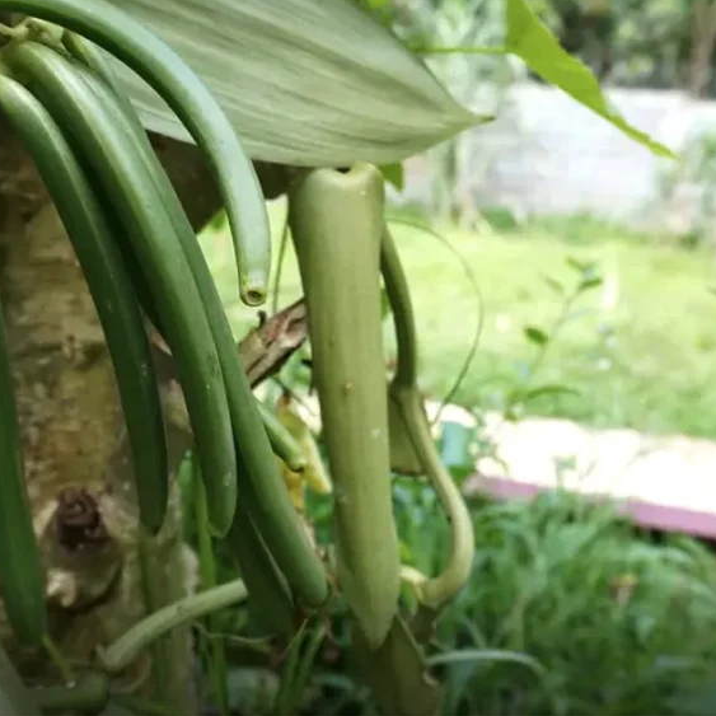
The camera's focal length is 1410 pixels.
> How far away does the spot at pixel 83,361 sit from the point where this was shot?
Looks like 17.4 in.
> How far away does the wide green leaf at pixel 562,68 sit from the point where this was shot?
Looks like 18.3 in.
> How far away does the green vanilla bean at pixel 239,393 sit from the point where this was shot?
Looks like 14.8 in.
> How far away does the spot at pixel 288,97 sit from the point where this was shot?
Looks like 16.3 in.
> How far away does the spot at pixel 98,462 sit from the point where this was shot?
Looks like 17.5 in.
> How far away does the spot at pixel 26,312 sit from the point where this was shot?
Looks like 17.2 in.
